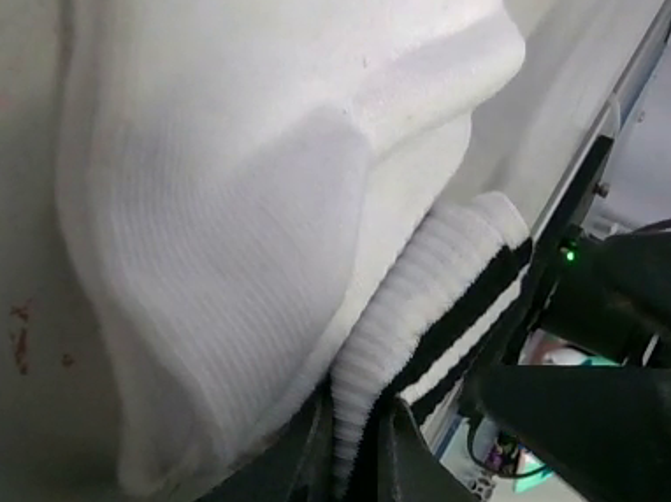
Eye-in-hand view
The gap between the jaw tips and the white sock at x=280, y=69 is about 0.080 m.
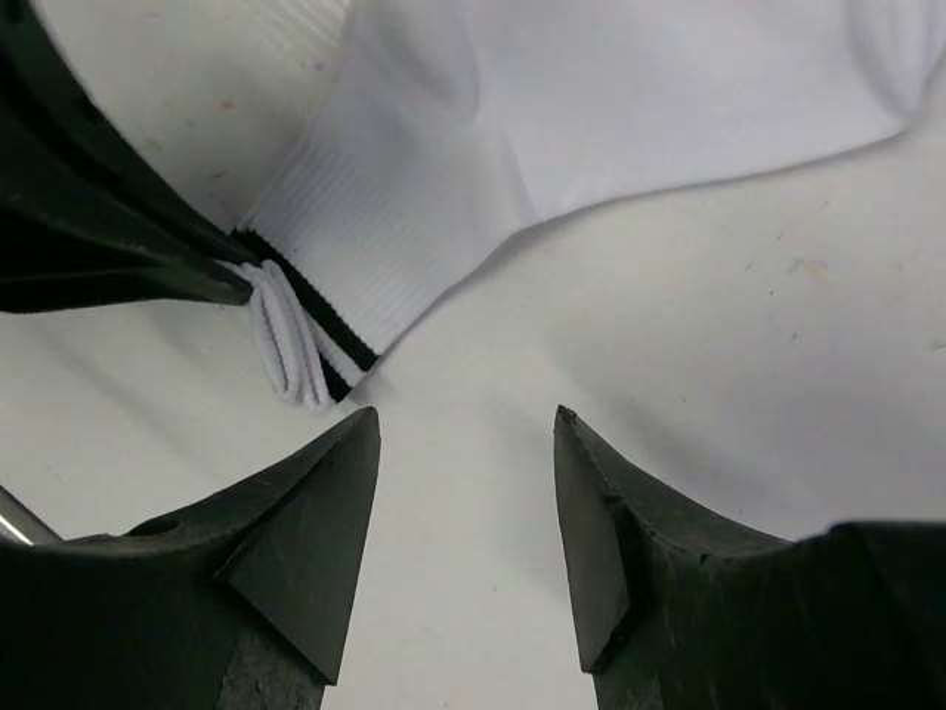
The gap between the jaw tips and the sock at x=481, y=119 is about 0.110 m.
